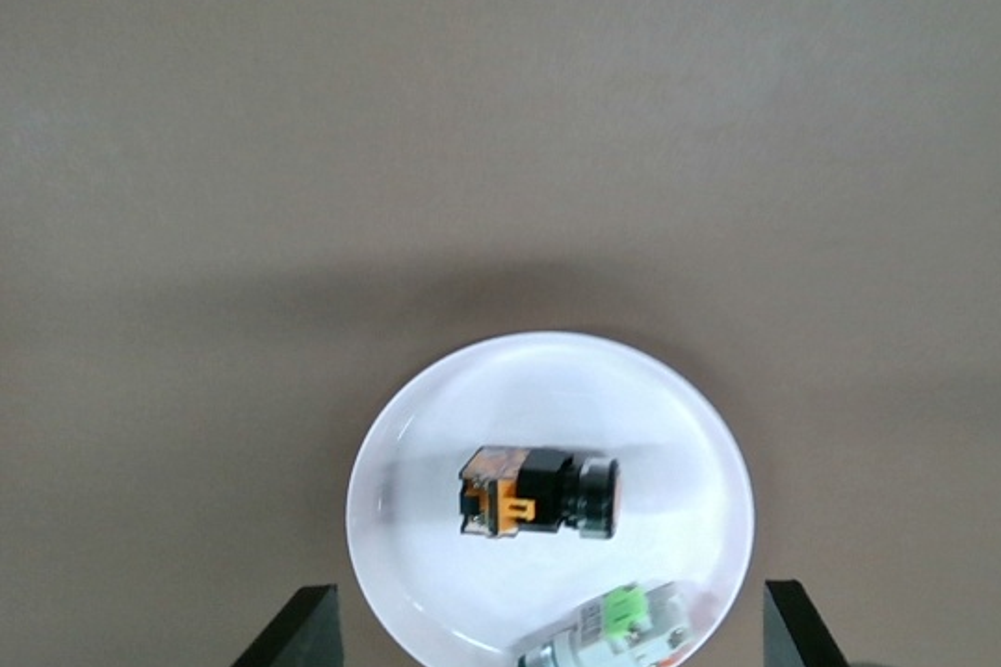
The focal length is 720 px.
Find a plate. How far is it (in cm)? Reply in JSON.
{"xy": [465, 601], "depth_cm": 34.6}
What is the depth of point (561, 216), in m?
0.314
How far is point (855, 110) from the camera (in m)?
0.305
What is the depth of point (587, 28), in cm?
29.8
